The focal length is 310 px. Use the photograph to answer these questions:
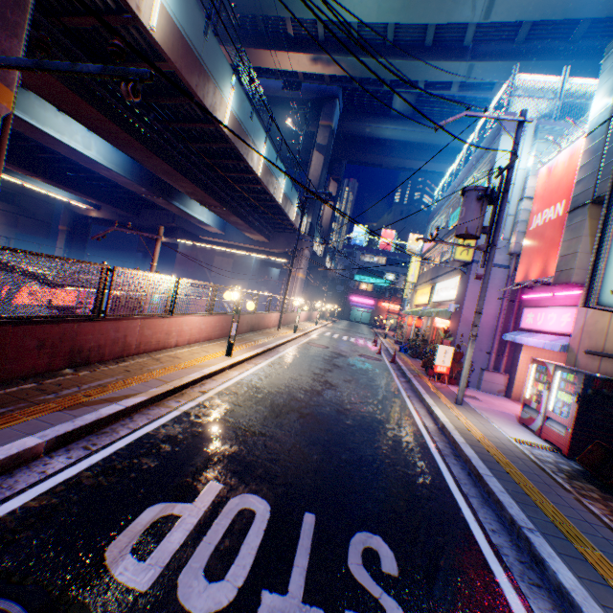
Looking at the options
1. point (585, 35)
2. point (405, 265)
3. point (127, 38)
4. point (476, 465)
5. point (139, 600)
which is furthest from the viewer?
point (405, 265)

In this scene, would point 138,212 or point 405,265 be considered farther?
point 405,265

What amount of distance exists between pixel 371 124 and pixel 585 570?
41.7 meters

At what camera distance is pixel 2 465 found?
3424mm

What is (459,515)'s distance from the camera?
4.49 metres

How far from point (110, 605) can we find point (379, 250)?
65591 millimetres

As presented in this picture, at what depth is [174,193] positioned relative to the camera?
83.1ft

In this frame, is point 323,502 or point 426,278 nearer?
point 323,502

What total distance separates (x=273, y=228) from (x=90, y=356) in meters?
28.5

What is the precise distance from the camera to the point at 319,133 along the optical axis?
34.0 meters

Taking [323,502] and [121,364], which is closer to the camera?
[323,502]

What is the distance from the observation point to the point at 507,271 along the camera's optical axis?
14016 millimetres

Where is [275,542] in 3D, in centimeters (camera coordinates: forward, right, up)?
(331, -34, -255)

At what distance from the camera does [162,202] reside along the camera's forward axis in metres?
25.6

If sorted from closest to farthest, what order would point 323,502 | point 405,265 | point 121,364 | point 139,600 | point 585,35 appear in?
point 139,600, point 323,502, point 121,364, point 585,35, point 405,265

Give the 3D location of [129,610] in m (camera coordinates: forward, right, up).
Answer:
(2.38, -1.37, -2.36)

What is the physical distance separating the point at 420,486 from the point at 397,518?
116cm

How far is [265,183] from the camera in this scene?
809 inches

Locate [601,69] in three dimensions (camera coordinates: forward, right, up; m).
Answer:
(10.01, 9.62, 7.74)

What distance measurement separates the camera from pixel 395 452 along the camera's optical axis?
6145 mm

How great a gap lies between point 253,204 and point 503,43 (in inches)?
894

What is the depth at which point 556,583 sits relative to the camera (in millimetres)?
3379

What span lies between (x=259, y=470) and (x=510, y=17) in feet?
97.3
